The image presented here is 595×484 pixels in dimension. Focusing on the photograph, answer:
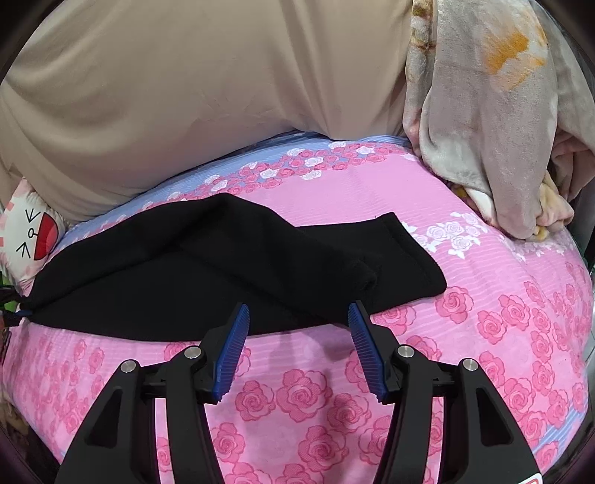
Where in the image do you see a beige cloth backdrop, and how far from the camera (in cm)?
[186, 93], 32.9 cm

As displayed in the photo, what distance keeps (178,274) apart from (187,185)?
333mm

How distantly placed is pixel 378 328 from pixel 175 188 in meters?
0.538

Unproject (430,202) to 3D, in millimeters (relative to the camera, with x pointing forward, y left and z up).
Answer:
(249, -163, 59)

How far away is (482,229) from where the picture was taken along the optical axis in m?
0.198

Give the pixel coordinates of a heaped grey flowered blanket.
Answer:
(483,130)

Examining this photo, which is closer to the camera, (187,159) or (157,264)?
(157,264)

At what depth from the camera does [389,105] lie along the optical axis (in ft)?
1.298

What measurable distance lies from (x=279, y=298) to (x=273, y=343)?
0.119 feet

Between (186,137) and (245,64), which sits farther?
(186,137)

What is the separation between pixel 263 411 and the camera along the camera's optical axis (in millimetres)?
124

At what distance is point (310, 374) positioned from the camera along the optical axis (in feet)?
0.463

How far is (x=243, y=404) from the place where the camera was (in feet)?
0.422

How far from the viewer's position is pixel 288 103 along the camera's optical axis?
407mm

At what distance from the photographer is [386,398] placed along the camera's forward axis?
0.201 ft

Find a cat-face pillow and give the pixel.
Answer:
[30,235]

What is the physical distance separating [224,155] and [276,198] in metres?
0.292

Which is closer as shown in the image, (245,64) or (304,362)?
(304,362)

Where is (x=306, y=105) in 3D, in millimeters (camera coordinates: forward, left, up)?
(405, -16, 296)

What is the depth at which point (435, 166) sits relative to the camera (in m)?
0.305
